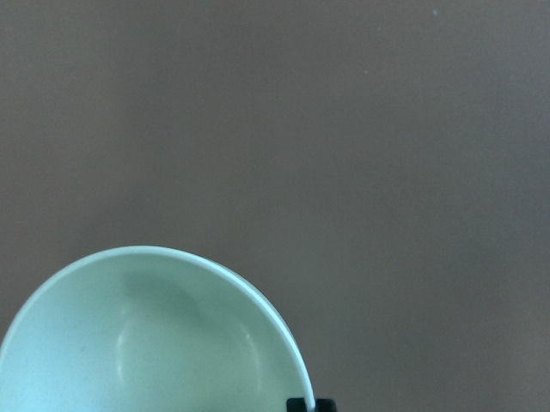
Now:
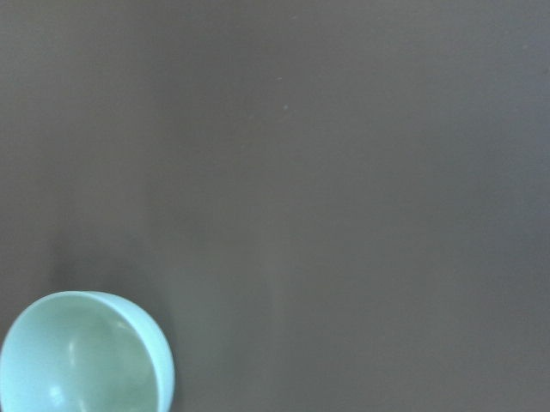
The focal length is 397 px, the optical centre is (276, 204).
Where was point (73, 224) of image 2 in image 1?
[116, 174]
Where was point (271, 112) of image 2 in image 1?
out of view
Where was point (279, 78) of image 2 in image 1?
out of view
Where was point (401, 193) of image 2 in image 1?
out of view
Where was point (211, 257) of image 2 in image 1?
[327, 222]
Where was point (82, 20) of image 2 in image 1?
out of view
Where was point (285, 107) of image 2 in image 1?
out of view
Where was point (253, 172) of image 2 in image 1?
[400, 92]
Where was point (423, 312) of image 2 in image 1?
out of view
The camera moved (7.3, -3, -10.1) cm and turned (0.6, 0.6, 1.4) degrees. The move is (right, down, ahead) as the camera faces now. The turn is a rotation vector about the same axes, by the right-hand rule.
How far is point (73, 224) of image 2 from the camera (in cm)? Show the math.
In image 1: (116, 174)
Lens distortion: small
With the camera's turn undone = (116, 174) rotated by (-0.6, -0.6, -1.4) degrees = (111, 182)
Parallax in y = 182 - 224 = -42 px
Pixels from centre = 182 - 204 = -22 px
Depth = (focal length · move down - pixels from centre · move ahead) / parallax = (397 · (-3) - (-22) · (-10.1)) / (-42) = (-1191 - 222.2) / (-42) = -1413.2 / (-42) = 33.6 cm
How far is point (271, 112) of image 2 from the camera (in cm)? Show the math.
In image 1: out of view, so can't triangulate
Depth by eye ≈ 29.3 cm
